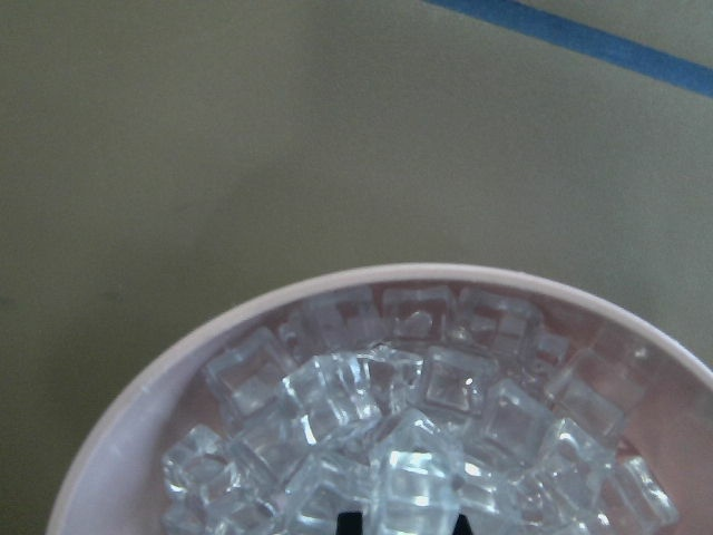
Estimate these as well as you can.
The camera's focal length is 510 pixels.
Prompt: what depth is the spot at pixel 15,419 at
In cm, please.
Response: About 23.0 centimetres

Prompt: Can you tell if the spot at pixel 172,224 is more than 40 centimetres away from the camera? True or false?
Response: False

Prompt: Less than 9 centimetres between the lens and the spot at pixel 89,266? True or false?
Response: False

